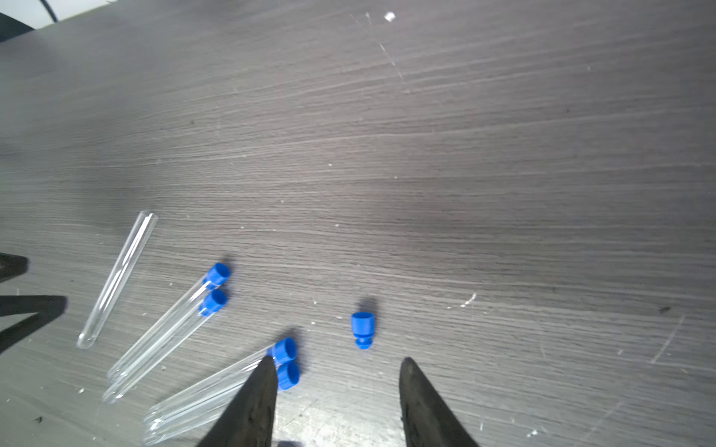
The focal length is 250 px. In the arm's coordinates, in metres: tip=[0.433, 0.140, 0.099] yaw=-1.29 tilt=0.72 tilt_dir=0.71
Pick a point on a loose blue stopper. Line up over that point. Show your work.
Loose blue stopper: at (363, 329)
Going straight down, the gripper lands at: (390, 325)
Offset right in the image: about -0.016 m
Offset up in the image: about -0.002 m
Image right, in the arm's axes = (cos(yaw), sin(yaw)) = (cos(-1.29), sin(-1.29)) = (0.277, -0.961)
Image up, in the arm's axes = (-sin(yaw), cos(yaw)) = (0.961, 0.277)
Move = offset right * image right + offset up * image up = -0.016 * (0.277, -0.961) + (-0.002) * (0.961, 0.277) = (-0.006, 0.015) m
Goal = tip + move = (0.433, 0.140) + (-0.006, 0.015) = (0.427, 0.155) m
Length of the move = sqrt((-0.006)^2 + 0.015^2) = 0.016 m
Lined up already (within 0.02 m)? 0.016 < 0.02, so yes
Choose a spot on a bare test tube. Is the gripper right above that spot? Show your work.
Bare test tube: at (116, 279)
Going straight down, the gripper lands at: (390, 325)
Offset right in the image: about -0.304 m
Offset up in the image: about 0.026 m
Image right, in the arm's axes = (cos(yaw), sin(yaw)) = (cos(-1.29), sin(-1.29)) = (0.277, -0.961)
Image up, in the arm's axes = (-sin(yaw), cos(yaw)) = (0.961, 0.277)
Move = offset right * image right + offset up * image up = -0.304 * (0.277, -0.961) + 0.026 * (0.961, 0.277) = (-0.059, 0.299) m
Goal = tip + move = (0.433, 0.140) + (-0.059, 0.299) = (0.374, 0.439) m
Length of the move = sqrt((-0.059)^2 + 0.299^2) = 0.305 m
Lined up (within 0.02 m)? 0.305 >= 0.02, so no
